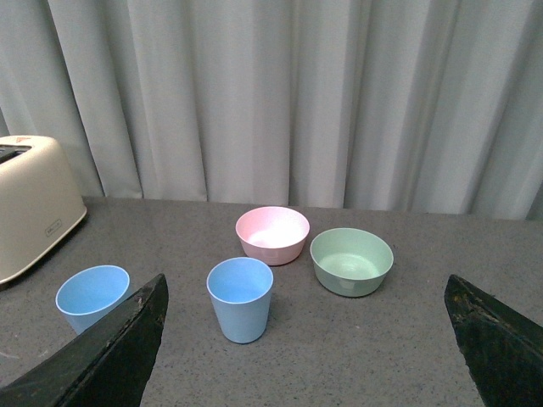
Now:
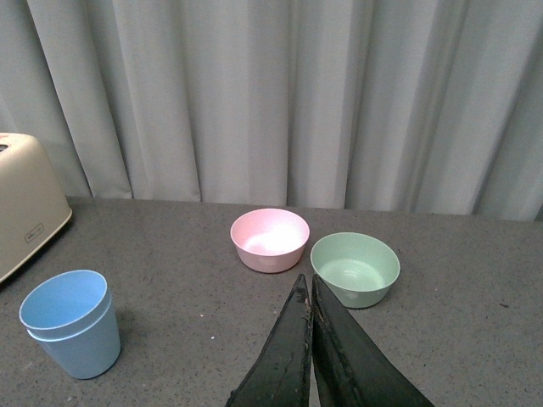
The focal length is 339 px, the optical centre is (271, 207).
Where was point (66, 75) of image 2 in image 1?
[85, 81]
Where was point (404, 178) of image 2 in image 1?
[400, 179]
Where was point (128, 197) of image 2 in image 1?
[139, 196]
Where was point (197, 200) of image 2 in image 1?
[203, 200]
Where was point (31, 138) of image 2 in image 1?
[52, 140]
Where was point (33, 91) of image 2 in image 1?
[53, 97]
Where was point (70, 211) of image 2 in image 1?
[85, 209]
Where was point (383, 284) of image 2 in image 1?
[377, 274]
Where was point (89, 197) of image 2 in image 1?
[102, 197]
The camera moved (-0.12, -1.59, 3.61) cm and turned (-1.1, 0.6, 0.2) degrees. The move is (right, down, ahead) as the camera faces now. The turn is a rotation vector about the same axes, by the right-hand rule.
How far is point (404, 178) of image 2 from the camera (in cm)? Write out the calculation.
Match in image 1: (400, 179)
Lens distortion: small
With the camera's turn undone = (400, 179) rotated by (1.1, -0.6, -0.2) degrees = (396, 172)
Disparity in x = 396 - 404 = -8 px, too small to triangulate
Estimated depth ≈ 62.8 cm
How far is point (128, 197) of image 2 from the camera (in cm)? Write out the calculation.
Match in image 1: (139, 196)
Lens distortion: small
With the camera's turn undone = (139, 196) rotated by (1.1, -0.6, -0.2) degrees = (135, 190)
Disparity in x = 135 - 128 = 7 px, too small to triangulate
Estimated depth ≈ 68.9 cm
